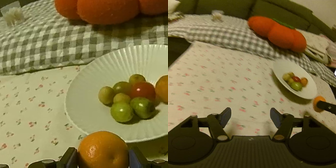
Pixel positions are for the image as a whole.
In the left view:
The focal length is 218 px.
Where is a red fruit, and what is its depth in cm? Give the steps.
Pixel: (143, 90)
Edges: (131, 89), (154, 91)
Size in the image = √((154 − 131)² + (91 − 89)²) = 23 px
True size ≈ 3.4 cm
Distance = focal length × true size ÷ size in the image = 218 × 3.4 ÷ 23 = 32.2 cm
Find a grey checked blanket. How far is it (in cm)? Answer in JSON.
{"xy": [103, 35], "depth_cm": 44.2}
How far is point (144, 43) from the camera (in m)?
0.405
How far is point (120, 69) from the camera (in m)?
0.370
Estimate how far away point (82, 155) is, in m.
0.133
